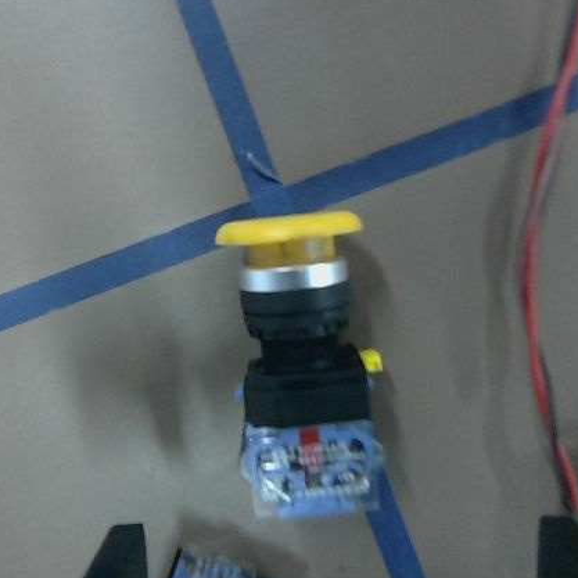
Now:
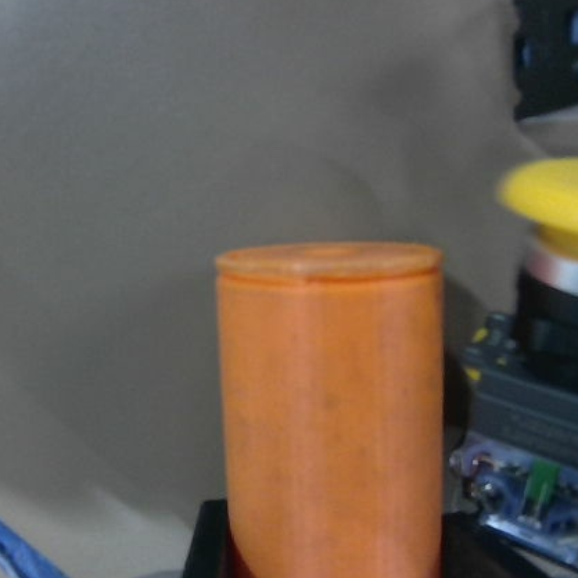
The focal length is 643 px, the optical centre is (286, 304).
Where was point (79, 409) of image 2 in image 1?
out of view
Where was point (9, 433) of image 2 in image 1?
out of view
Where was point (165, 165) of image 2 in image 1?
out of view
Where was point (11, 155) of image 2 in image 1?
out of view
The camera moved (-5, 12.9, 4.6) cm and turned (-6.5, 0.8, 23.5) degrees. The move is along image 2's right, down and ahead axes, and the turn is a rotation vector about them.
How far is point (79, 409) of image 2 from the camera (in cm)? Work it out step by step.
Same point in image 1: out of view, so can't triangulate
Depth by eye ≈ 16.7 cm
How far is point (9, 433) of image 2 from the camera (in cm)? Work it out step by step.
Same point in image 1: out of view, so can't triangulate
Depth by eye ≈ 16.6 cm
